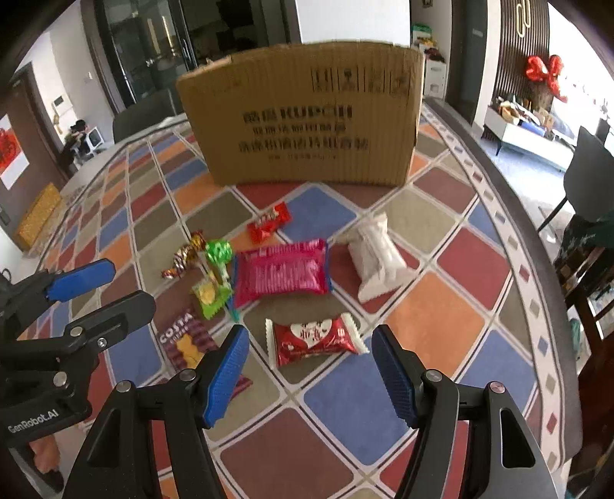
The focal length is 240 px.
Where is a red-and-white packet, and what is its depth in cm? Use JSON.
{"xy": [288, 344], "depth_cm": 14.2}
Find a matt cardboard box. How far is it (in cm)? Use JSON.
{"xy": [333, 111], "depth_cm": 17.5}
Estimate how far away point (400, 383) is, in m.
0.074
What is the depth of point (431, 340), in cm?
14.8
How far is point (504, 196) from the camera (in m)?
0.220
